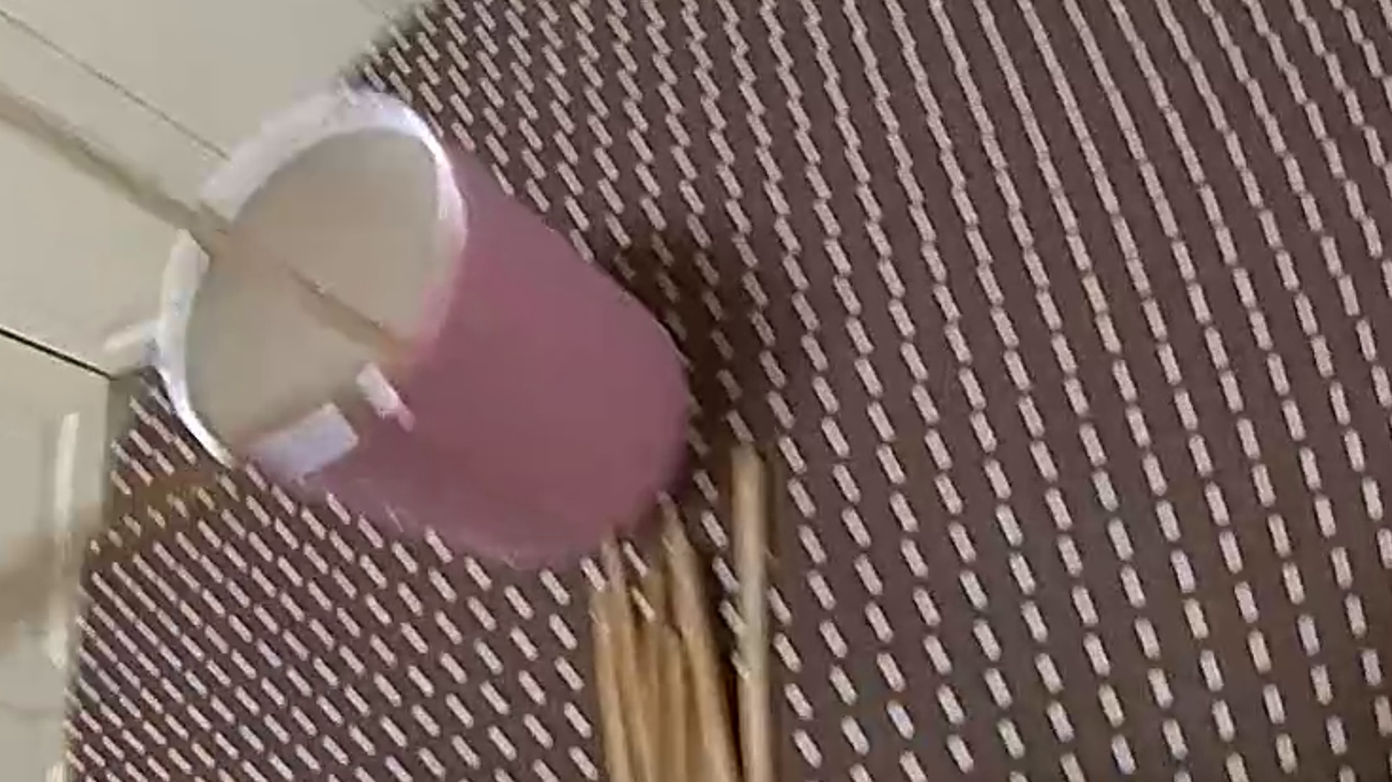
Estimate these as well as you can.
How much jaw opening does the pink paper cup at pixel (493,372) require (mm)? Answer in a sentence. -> The pink paper cup at pixel (493,372) is roughly 74 mm across.
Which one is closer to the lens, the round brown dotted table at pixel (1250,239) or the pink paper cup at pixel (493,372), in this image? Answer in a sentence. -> Depth-wise, of the round brown dotted table at pixel (1250,239) and the pink paper cup at pixel (493,372), the nearer is the pink paper cup.
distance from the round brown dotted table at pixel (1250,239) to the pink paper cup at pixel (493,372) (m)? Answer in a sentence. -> The 3D distance between the round brown dotted table at pixel (1250,239) and the pink paper cup at pixel (493,372) comes to 0.178 m.
